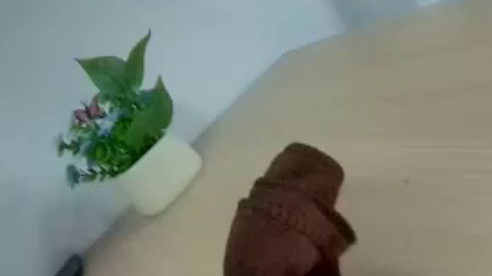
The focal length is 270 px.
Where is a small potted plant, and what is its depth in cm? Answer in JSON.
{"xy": [117, 138], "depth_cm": 32.8}
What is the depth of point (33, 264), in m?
0.344
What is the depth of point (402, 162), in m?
0.207
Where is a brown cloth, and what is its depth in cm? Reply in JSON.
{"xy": [289, 238], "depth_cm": 9.6}
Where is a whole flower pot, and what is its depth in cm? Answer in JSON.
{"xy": [164, 171], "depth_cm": 36.5}
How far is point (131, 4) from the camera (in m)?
0.471
